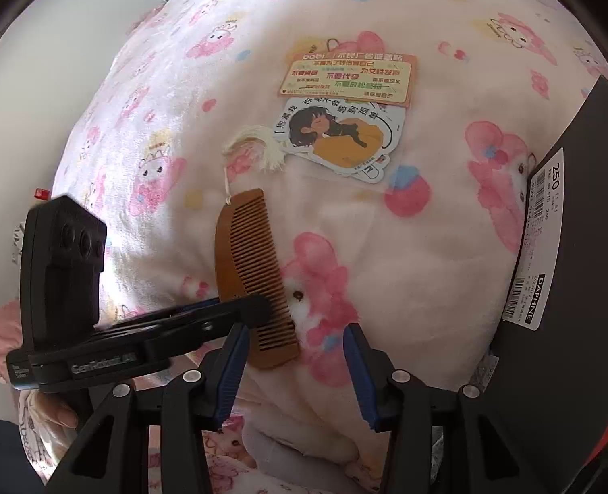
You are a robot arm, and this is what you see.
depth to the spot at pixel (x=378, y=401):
66 mm
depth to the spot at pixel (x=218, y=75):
209 mm
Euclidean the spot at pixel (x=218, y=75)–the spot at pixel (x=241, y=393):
300 mm
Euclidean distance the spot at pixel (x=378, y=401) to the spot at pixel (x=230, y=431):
182 mm
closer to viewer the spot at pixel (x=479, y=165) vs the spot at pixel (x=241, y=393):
the spot at pixel (x=479, y=165)
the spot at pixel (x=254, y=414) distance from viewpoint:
148 mm
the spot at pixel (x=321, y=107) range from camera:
162 mm
